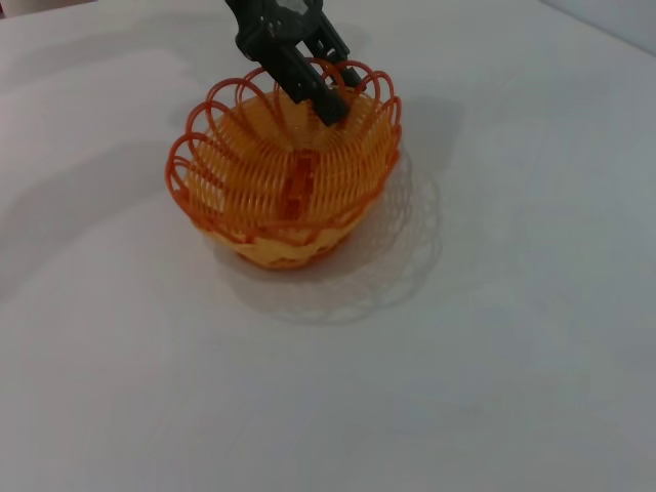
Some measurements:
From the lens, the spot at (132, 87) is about 0.503 m away.
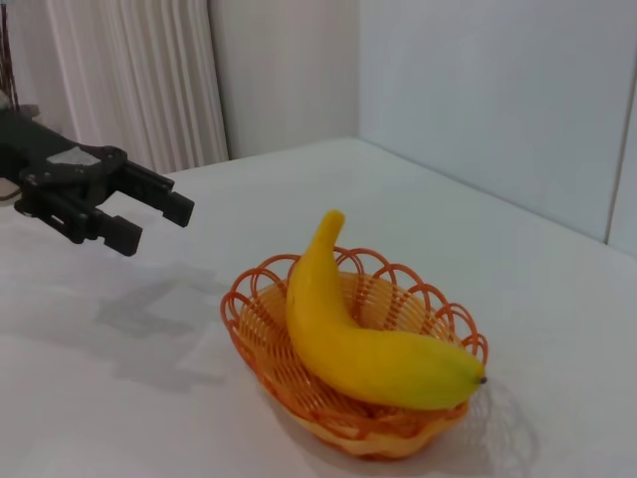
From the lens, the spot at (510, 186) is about 0.596 m away.
